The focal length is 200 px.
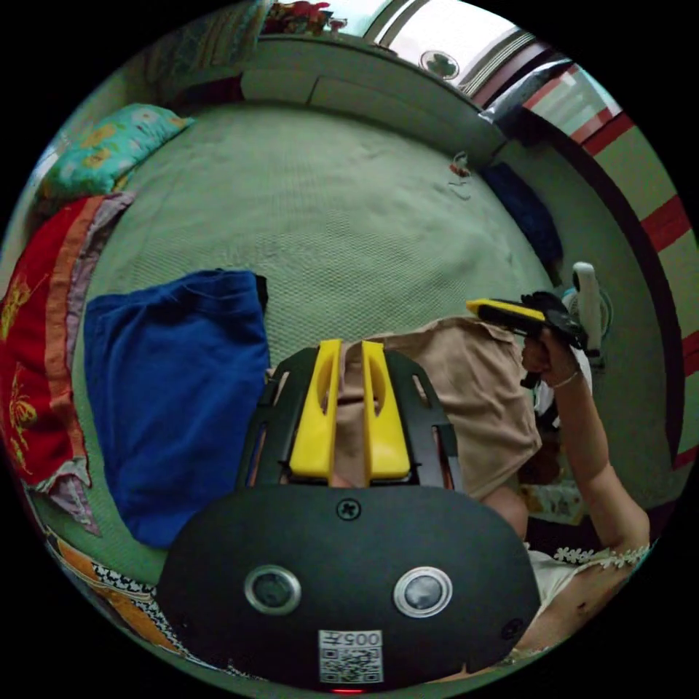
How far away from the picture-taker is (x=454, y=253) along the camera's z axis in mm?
469

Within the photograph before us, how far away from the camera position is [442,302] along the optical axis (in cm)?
40.3

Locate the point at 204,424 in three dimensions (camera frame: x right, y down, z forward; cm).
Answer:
(-16.7, 7.8, 18.8)

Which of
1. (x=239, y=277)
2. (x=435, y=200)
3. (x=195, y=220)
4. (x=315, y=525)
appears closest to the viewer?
(x=315, y=525)

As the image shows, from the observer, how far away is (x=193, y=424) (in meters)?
0.182

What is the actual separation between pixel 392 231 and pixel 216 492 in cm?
55.5

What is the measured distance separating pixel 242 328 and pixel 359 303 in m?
0.184

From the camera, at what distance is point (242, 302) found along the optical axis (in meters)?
0.221

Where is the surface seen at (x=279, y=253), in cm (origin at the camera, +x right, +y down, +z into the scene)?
(-12.0, -16.5, 29.7)

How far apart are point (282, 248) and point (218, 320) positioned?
0.539 feet

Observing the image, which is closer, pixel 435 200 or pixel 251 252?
pixel 251 252

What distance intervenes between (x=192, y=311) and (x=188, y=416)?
12.8cm

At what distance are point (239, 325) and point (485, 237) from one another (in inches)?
32.94

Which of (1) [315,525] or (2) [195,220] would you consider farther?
(2) [195,220]

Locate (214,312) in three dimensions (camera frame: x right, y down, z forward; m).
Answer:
(-0.171, -0.052, 0.216)

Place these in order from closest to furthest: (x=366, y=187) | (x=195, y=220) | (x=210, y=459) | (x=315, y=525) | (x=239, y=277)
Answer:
(x=315, y=525), (x=210, y=459), (x=239, y=277), (x=195, y=220), (x=366, y=187)

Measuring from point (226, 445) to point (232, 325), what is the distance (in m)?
0.141

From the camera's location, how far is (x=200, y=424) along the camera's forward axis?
7.30 inches

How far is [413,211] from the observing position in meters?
0.465

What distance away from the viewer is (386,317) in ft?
1.120

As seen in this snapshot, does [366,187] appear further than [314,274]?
Yes

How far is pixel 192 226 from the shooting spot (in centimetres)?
26.3

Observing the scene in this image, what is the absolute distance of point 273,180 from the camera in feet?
1.116
